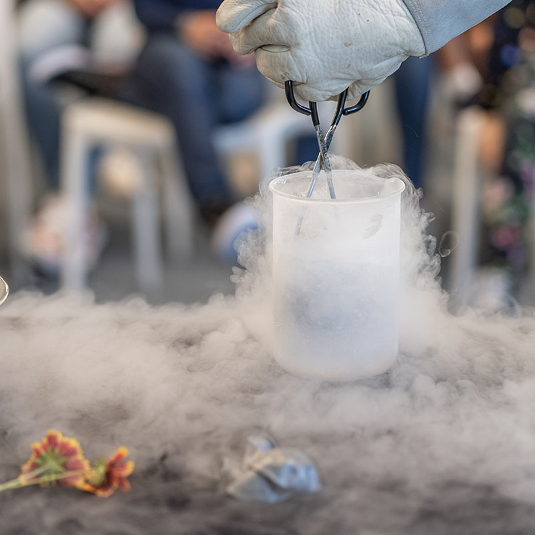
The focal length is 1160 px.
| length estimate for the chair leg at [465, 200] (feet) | 1.4 |
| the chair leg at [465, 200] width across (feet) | 0.2 |
